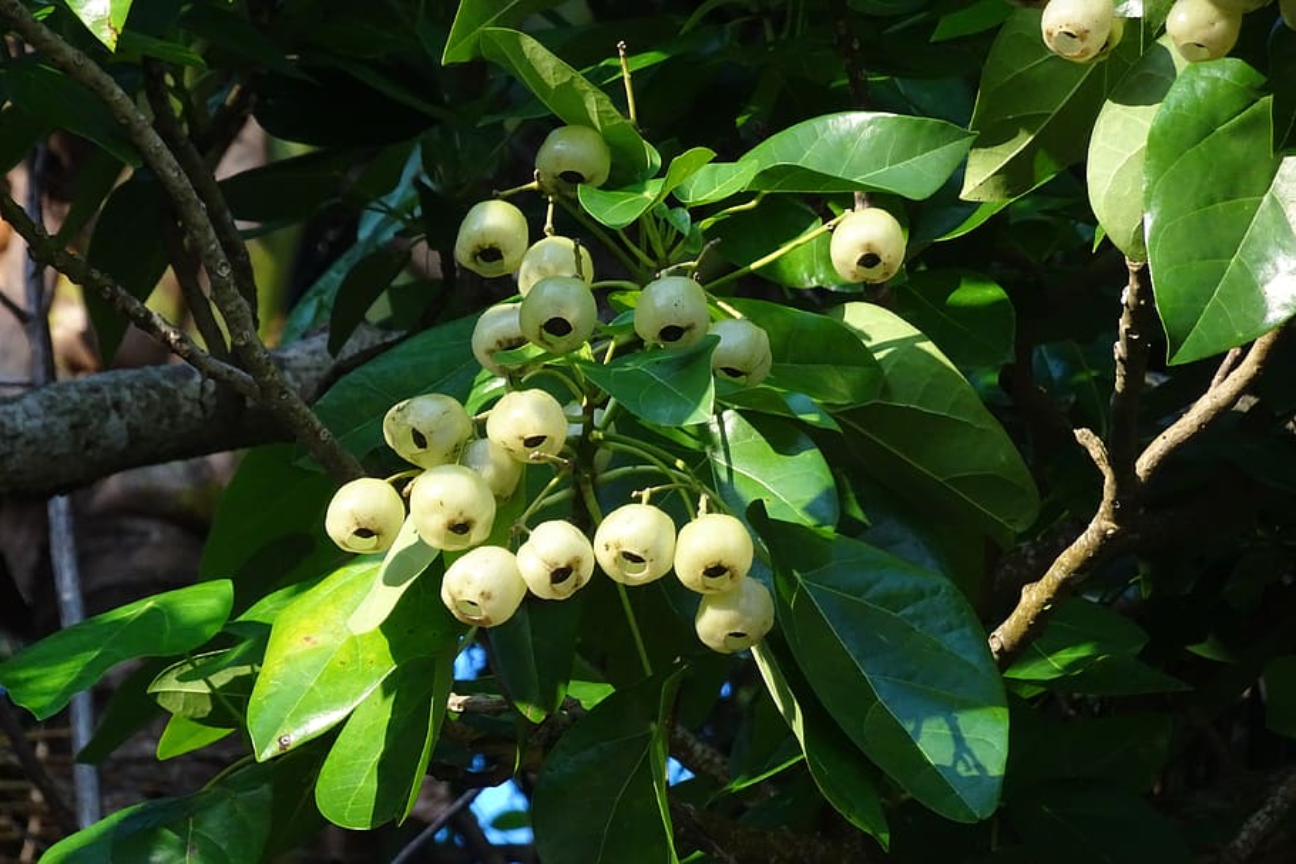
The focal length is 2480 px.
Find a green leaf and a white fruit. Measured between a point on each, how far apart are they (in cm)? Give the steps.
Green leaf: at (896, 666), depth: about 80.9 cm
White fruit: at (427, 429), depth: about 77.8 cm
Gap across the image: about 16.9 cm
Depth gap = 80.9 - 77.8 = 3.1 cm
Distance = sqrt(gap across the image^2 + depth gap^2) = sqrt(16.9^2 + 3.1^2) = 17.2 cm
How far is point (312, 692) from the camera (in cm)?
80.6
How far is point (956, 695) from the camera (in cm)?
79.6
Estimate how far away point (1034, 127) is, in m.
0.819
